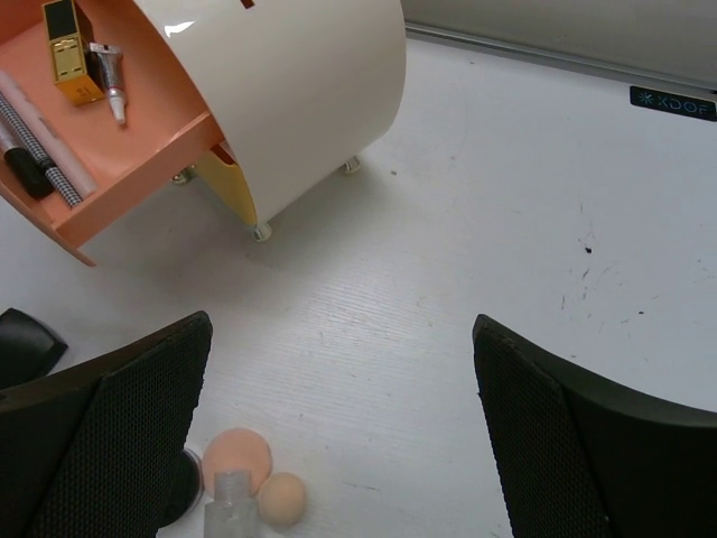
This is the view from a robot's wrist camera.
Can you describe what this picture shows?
A gripper's two dark jaws reach over a scuffed white surface, with an open peach drawer of cosmetic-looking items in a rounded white organizer at the upper left and a few round items and a clear bottle near the bottom.
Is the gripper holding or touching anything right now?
No, its jaws are open with nothing between them.
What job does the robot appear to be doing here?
Apparently tidying cosmetics into a drawer organizer.
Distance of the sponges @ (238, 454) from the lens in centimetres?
around 37.4 cm
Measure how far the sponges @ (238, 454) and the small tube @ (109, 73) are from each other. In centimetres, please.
around 31.1 cm
